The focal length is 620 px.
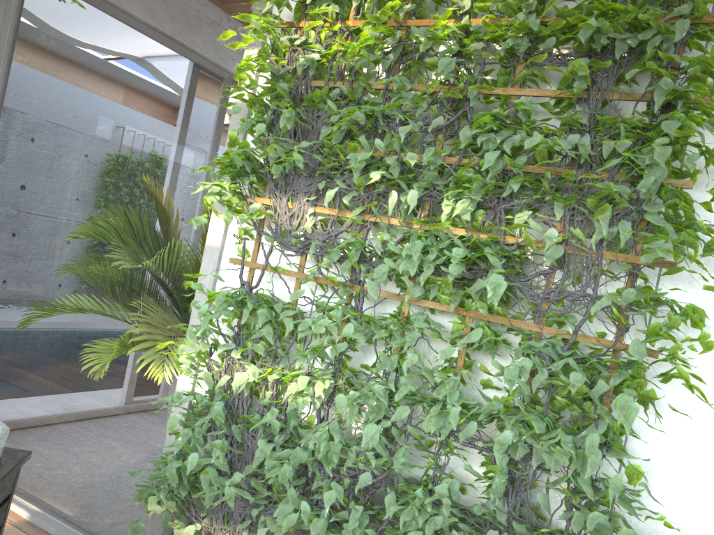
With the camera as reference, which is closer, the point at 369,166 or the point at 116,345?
the point at 369,166

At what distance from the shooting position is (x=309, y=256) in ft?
6.65

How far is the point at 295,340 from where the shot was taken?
2171mm

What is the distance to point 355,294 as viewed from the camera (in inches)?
75.8

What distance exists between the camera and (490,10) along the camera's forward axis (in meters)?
1.84

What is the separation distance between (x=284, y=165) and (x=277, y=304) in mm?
472

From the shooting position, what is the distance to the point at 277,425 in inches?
77.8

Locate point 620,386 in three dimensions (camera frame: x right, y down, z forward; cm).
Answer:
(68, 31, 160)

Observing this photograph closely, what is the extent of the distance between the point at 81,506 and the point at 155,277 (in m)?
1.04

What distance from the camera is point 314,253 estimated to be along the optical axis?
2022mm

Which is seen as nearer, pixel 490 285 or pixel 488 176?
pixel 490 285

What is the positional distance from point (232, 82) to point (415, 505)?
173 centimetres

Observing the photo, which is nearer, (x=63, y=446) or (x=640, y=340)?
(x=640, y=340)

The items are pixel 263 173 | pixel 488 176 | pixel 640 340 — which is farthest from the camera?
pixel 263 173

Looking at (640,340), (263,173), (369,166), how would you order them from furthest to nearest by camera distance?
(263,173)
(369,166)
(640,340)

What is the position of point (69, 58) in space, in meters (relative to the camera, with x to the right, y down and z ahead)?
(-1.38, -1.01, 2.97)

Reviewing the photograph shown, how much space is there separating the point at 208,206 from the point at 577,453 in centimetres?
145

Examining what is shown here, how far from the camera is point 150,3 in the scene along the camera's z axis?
9.01ft

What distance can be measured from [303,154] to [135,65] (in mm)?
1172

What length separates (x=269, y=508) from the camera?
201cm

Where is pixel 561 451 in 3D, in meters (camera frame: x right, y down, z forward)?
(0.50, 0.45, 1.53)

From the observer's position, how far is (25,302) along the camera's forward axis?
2.95 m

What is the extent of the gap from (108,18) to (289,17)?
1.17m
